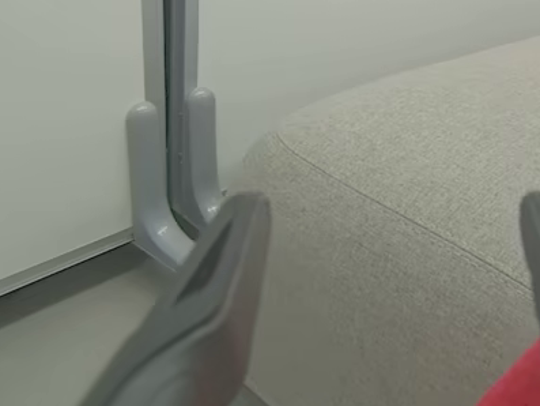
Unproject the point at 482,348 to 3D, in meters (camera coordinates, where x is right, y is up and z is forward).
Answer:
(0.127, -0.088, 0.390)

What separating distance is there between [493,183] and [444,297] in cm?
9.1

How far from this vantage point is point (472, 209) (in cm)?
42.9

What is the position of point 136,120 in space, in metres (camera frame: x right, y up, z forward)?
(-0.149, 0.096, 0.814)

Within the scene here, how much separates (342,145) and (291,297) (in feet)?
0.40

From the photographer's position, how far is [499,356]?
38.2 centimetres

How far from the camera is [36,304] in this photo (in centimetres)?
89.4

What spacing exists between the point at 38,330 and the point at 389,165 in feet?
1.77

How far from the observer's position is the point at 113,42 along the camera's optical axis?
75.6 cm

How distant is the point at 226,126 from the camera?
0.92 meters

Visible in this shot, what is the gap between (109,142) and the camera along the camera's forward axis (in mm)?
808

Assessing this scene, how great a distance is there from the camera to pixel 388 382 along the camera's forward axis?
1.493 ft

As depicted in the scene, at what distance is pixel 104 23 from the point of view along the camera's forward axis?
2.417 ft

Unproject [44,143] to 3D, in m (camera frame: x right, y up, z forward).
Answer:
(-0.230, 0.064, 0.758)

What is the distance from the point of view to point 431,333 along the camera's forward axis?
0.42 metres

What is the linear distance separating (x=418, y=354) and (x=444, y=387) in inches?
1.03
